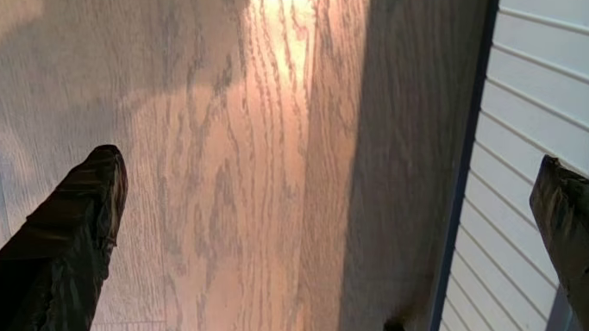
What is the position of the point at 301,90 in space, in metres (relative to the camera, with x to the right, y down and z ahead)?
(0.005, -0.061, 0.466)

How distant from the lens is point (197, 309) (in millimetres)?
528

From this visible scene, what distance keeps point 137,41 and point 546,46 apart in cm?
29.0

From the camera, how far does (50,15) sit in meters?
0.42

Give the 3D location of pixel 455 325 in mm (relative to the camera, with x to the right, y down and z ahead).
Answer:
(117, 117, 399)

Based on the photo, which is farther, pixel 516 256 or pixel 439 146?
pixel 439 146

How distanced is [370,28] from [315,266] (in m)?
0.23

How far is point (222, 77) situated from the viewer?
1.485ft

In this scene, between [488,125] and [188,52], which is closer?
[488,125]

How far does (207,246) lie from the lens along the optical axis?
1.657 feet

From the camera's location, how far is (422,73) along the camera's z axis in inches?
18.82

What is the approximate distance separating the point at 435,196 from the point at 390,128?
85 mm

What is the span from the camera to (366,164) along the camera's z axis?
1.643 ft

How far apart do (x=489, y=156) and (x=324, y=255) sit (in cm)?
22.1

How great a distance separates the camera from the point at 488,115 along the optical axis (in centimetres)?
35.4

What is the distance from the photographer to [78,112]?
17.46 inches

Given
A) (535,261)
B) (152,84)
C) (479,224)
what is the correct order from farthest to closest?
(152,84)
(479,224)
(535,261)

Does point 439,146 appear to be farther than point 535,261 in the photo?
Yes

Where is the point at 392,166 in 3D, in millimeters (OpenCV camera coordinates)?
(88, 2, 506)

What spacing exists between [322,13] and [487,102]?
15.9 centimetres

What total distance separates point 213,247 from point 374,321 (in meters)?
0.19

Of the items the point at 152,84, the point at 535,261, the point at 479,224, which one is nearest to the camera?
the point at 535,261

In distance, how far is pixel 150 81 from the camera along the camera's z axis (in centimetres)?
44.5
